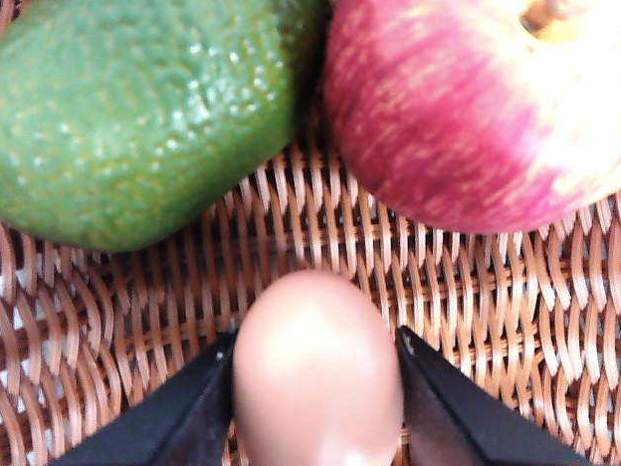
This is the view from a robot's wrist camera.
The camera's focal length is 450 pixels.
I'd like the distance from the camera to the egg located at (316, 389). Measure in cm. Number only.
9.7

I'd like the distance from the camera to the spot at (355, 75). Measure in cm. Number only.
7.5

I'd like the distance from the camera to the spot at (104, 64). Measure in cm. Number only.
7.6

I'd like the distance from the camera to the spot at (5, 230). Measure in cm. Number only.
12.4

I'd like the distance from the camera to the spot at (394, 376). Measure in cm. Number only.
10.4

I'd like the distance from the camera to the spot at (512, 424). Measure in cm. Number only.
7.8

